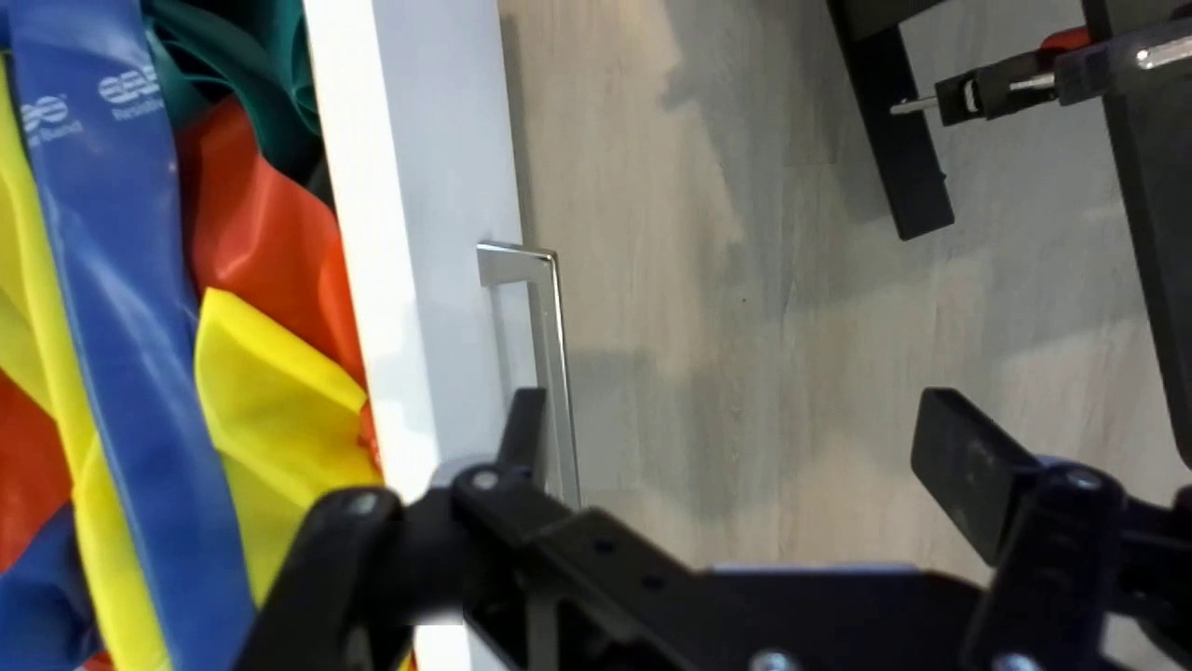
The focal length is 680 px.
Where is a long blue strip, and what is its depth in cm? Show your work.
Location: (93, 108)
Edge pixels: (73, 344), (195, 319)
Span in pixels = √((195 - 73)² + (344 - 319)²) = 125 px
Actual span ≈ 4.3 cm
Distance from the camera = focal length × actual span / span in pixels = 680 × 4.3 / 125 = 23.4 cm
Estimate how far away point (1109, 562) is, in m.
0.088
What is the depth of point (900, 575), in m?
0.095
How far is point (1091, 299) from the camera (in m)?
1.003
